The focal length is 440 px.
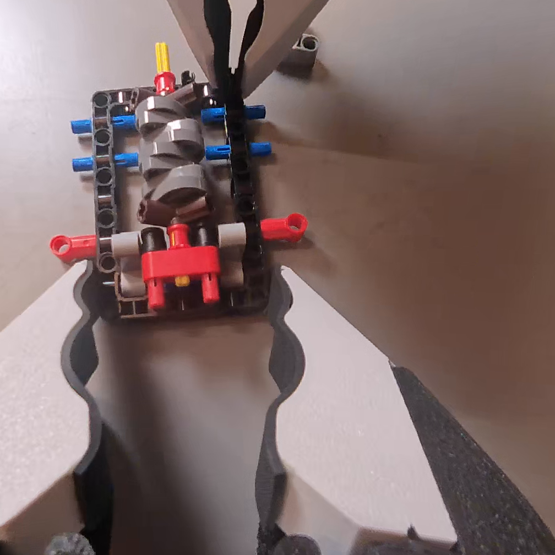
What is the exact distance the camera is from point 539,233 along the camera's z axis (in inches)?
7.23

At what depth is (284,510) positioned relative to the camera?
0.072 m

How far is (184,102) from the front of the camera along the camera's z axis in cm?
14.6

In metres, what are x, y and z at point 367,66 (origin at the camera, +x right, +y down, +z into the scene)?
(0.032, -0.082, 0.193)

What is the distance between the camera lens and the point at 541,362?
169mm

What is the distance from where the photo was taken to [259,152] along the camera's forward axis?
168 millimetres

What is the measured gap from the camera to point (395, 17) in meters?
0.203

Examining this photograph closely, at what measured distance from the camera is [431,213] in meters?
0.179

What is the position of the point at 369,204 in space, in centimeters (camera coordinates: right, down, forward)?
(3.0, -2.6, 17.5)

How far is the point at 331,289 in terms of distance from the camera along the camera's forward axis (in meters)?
0.163

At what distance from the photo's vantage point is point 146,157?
13.2 centimetres

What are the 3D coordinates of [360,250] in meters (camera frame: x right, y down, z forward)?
(0.027, -0.009, 0.169)
